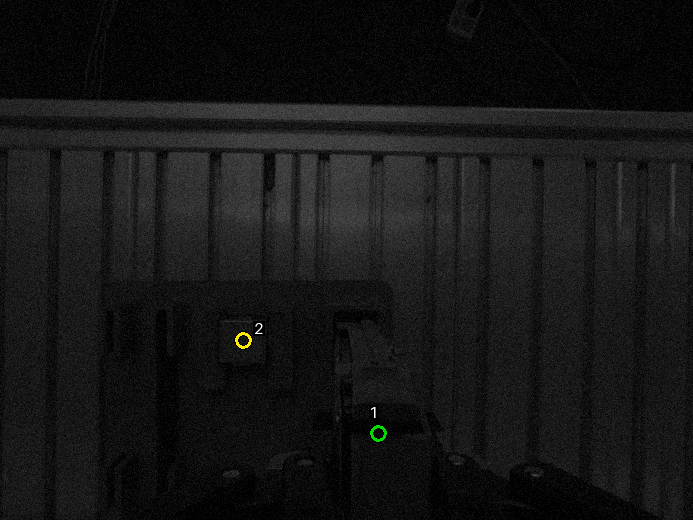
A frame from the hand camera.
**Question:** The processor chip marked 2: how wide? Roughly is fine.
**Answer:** Approximately 33 mm.

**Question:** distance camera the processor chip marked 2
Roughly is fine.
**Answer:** Approximately 295 mm.

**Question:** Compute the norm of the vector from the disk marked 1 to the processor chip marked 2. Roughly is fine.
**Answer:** Approximately 197 mm.

